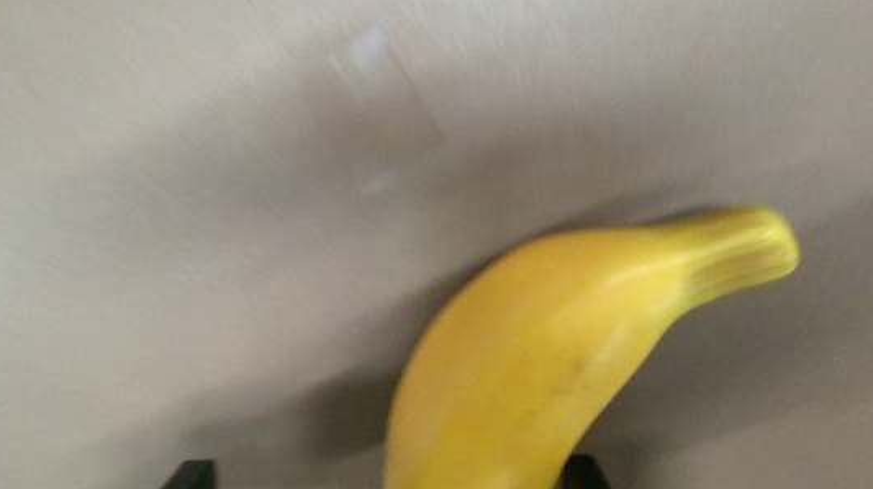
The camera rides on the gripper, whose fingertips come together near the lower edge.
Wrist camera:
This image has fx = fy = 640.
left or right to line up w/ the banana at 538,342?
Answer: Right.
